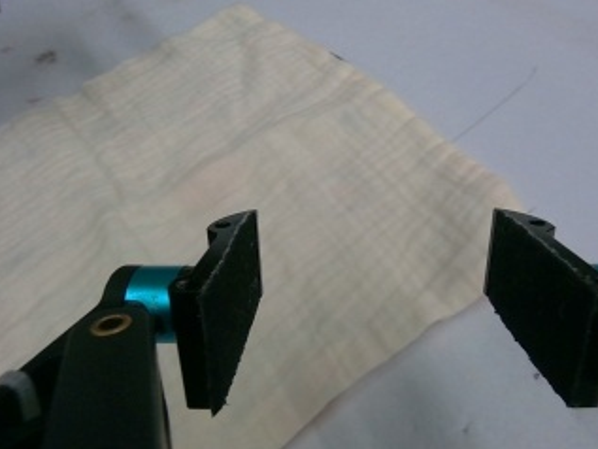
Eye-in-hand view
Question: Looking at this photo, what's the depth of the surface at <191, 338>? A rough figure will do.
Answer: 0.07 m.

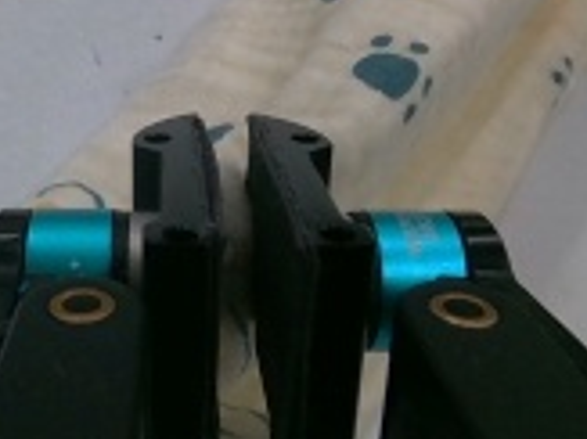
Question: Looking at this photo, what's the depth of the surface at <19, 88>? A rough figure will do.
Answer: 0.17 m.

